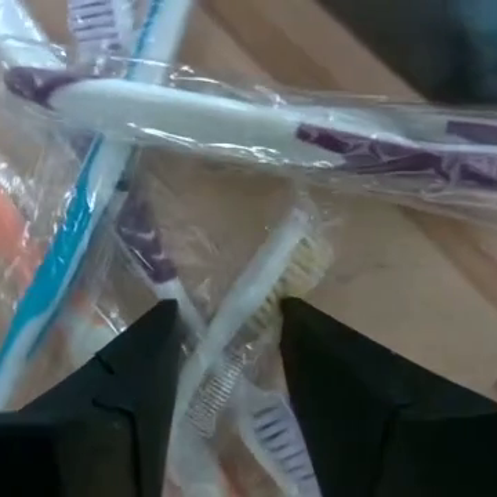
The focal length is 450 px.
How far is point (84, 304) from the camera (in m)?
0.11
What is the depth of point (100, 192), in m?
0.11
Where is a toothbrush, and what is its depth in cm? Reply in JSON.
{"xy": [347, 142], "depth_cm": 9.2}
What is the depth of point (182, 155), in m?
0.11
